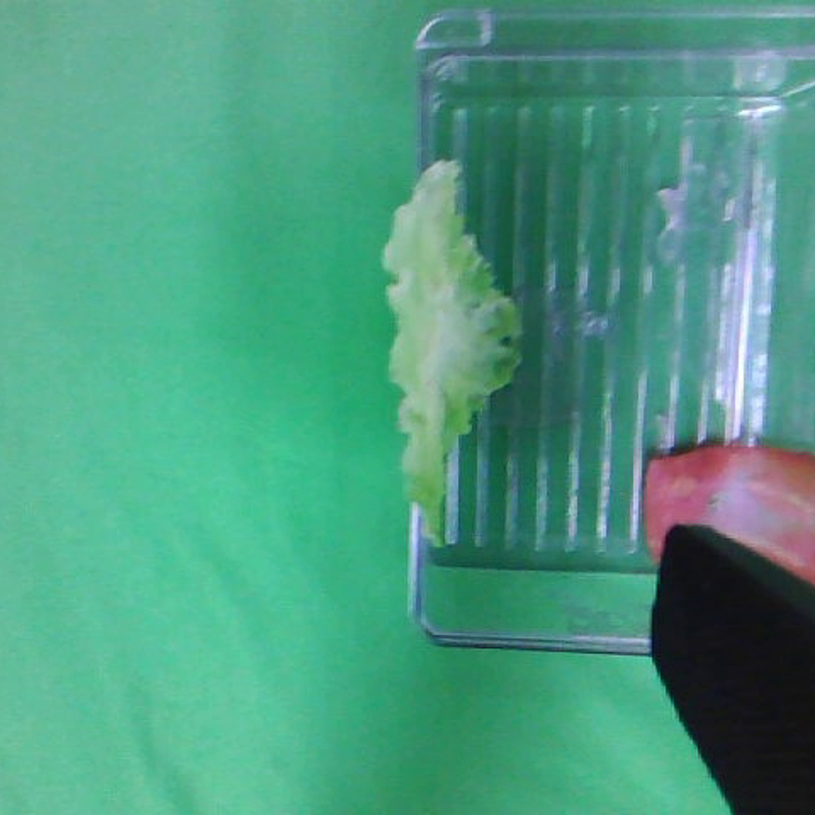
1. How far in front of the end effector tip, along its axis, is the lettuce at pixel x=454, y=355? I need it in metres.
around 0.180 metres
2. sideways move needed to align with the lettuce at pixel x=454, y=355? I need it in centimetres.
5.2 centimetres right
